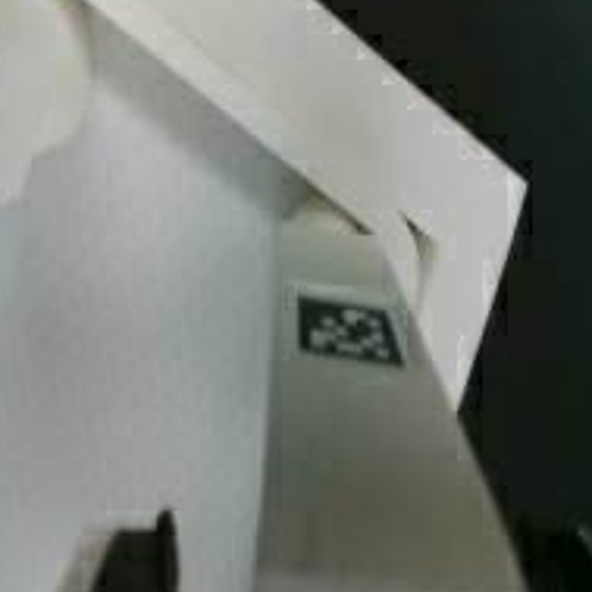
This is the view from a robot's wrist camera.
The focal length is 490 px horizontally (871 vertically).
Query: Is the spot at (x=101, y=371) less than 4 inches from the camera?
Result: No.
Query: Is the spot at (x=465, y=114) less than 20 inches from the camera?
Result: Yes.
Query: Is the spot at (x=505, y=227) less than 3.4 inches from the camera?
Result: No.
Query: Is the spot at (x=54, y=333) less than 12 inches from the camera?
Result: Yes.
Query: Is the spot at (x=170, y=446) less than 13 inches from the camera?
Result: Yes.
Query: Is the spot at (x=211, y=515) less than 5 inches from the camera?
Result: No.
